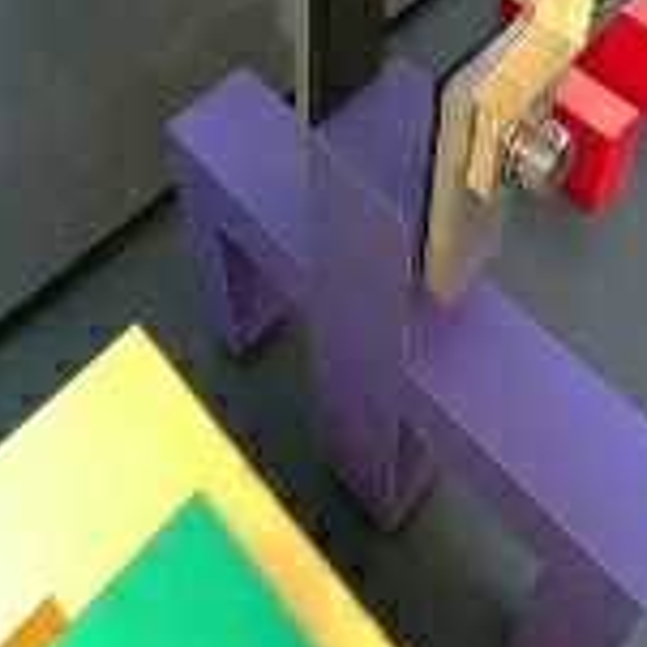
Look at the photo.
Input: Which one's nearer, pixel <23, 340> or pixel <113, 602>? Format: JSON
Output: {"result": "pixel <113, 602>"}
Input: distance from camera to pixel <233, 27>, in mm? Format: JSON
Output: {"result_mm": 295}
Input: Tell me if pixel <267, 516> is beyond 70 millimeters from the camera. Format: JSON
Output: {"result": true}
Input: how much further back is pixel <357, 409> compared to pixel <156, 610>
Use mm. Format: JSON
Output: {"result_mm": 80}
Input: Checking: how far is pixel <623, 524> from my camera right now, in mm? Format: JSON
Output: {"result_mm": 147}
